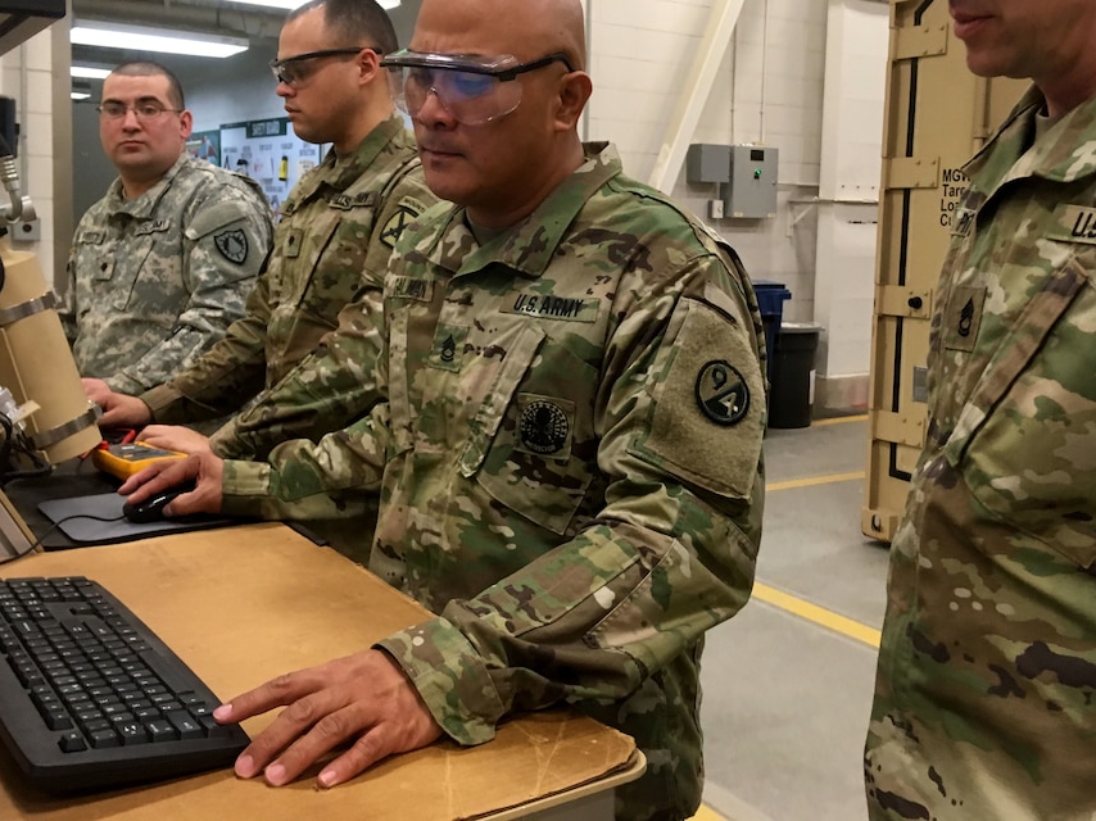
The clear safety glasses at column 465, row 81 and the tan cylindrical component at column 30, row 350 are 2.0 feet apart.
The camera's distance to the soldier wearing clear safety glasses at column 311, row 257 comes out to 6.1 feet.
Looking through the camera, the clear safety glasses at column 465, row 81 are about 4.2 feet away.
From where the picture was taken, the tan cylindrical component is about 5.1 feet away.
